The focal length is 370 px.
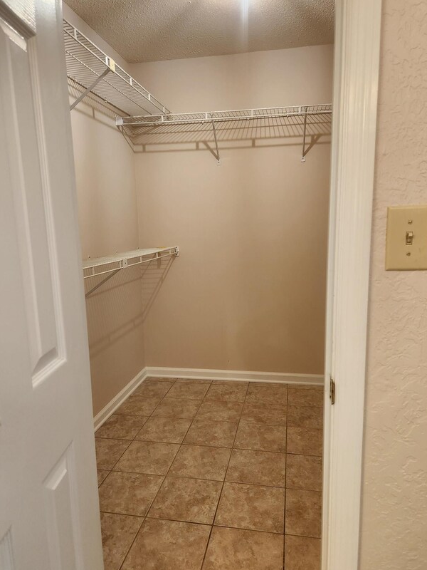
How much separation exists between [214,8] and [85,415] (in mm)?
2300

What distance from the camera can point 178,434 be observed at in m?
2.35

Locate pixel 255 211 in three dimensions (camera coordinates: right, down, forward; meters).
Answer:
(0.33, -0.58, 2.88)

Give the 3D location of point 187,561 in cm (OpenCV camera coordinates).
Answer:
(-10, 110, 146)

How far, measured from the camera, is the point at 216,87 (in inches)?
110

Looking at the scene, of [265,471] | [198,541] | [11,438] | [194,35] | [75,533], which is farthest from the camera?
[194,35]

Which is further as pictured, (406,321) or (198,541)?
(198,541)

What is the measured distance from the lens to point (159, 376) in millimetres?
3247

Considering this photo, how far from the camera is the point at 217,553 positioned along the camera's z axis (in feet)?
4.88

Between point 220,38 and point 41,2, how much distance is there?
2103 mm

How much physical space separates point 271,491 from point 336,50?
1.85m

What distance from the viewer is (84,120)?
224cm

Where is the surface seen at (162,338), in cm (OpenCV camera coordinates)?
(-44, 46, 320)

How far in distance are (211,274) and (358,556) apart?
2.38 metres

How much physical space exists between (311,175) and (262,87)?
749 mm

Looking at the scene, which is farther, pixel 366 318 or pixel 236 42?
pixel 236 42

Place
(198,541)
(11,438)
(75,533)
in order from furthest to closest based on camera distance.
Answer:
1. (198,541)
2. (75,533)
3. (11,438)

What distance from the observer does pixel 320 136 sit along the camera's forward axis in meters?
2.73

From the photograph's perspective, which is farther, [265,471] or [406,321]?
[265,471]

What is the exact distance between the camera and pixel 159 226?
306cm

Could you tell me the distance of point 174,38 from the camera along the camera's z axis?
2.48 meters

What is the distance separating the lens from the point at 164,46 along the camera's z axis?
8.53 feet

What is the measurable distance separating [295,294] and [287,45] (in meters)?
1.81
